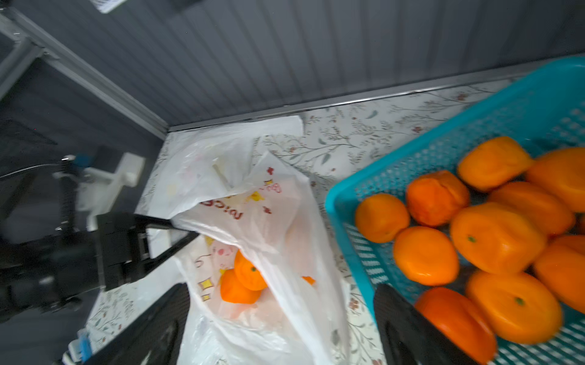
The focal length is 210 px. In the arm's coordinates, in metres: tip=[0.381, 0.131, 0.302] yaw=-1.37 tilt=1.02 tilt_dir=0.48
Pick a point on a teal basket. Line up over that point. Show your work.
Teal basket: pixel (411, 151)
Spot straight below the gripper: (357, 298)
Error right in the image: about 0.108 m
Error up in the image: about 0.165 m
Image right, in the arm's axes = (cos(yaw), sin(yaw)) = (cos(-1.37), sin(-1.37)) = (0.199, -0.980)
Image up, in the arm's axes = (-sin(yaw), cos(yaw)) = (0.980, 0.199)
Move = error right * image right + error up * image up = 0.108 * (0.199, -0.980) + 0.165 * (0.980, 0.199) = (0.183, -0.073) m
Target = tip + move = (0.381, 0.131) + (0.183, -0.073) = (0.564, 0.058) m
Distance to move = sqrt(0.183^2 + (-0.073)^2) = 0.197 m
Already lined up (within 0.02 m)? 0.197 >= 0.02, so no
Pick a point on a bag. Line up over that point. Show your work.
Bag: pixel (269, 205)
Spot straight below the gripper: (357, 298)
Error right in the image: about -0.112 m
Error up in the image: about 0.128 m
Image right, in the arm's axes = (cos(yaw), sin(yaw)) = (cos(-1.37), sin(-1.37)) = (0.199, -0.980)
Image up, in the arm's axes = (-sin(yaw), cos(yaw)) = (0.980, 0.199)
Move = error right * image right + error up * image up = -0.112 * (0.199, -0.980) + 0.128 * (0.980, 0.199) = (0.103, 0.135) m
Target = tip + move = (0.381, 0.131) + (0.103, 0.135) = (0.484, 0.266) m
Distance to move = sqrt(0.103^2 + 0.135^2) = 0.170 m
Already lined up (within 0.02 m)? 0.170 >= 0.02, so no
